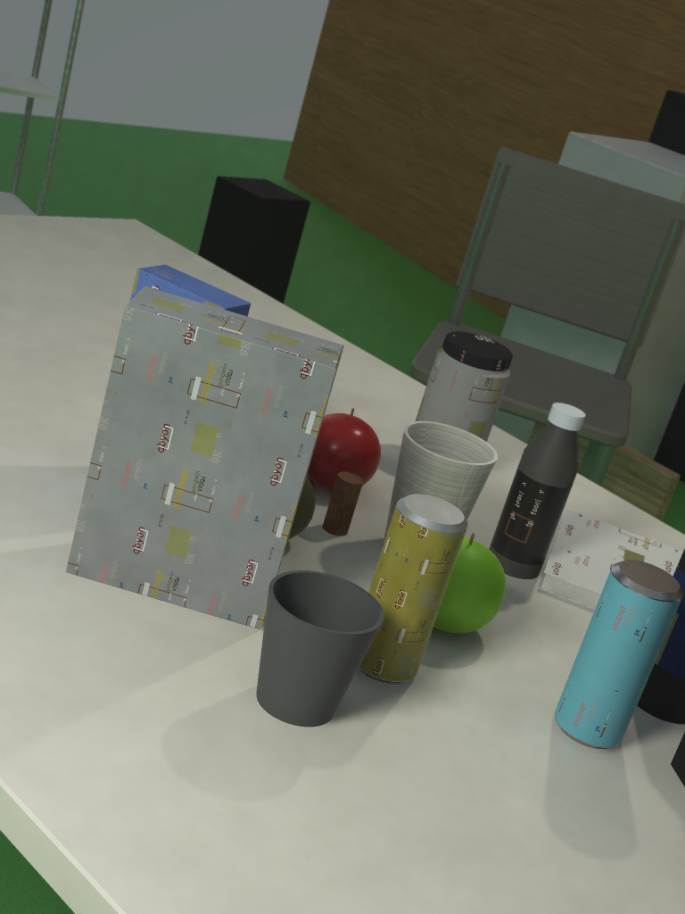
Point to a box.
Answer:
[201,455]

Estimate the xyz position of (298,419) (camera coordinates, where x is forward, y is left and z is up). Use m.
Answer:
(0.951, 0.031, 0.026)

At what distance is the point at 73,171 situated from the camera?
524.5 centimetres

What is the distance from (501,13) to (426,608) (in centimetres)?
442.7

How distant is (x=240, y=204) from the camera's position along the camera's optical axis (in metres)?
3.910

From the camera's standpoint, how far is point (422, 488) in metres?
1.149

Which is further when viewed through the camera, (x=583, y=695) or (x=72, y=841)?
(x=583, y=695)

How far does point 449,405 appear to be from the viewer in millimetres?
1360

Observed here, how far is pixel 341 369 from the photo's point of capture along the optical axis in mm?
1624

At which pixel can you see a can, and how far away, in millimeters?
[617,653], 957 millimeters

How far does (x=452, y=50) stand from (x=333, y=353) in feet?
14.914

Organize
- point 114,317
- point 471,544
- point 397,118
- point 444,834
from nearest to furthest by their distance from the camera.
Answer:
1. point 444,834
2. point 471,544
3. point 114,317
4. point 397,118

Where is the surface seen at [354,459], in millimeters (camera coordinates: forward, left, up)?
(1249, -11, -2)

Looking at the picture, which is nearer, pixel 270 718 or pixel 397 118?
pixel 270 718

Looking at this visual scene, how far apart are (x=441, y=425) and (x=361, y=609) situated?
311 mm

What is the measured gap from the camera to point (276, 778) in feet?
2.798

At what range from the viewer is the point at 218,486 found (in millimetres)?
975

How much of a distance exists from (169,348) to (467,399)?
480 millimetres

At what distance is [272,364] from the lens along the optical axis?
3.079ft
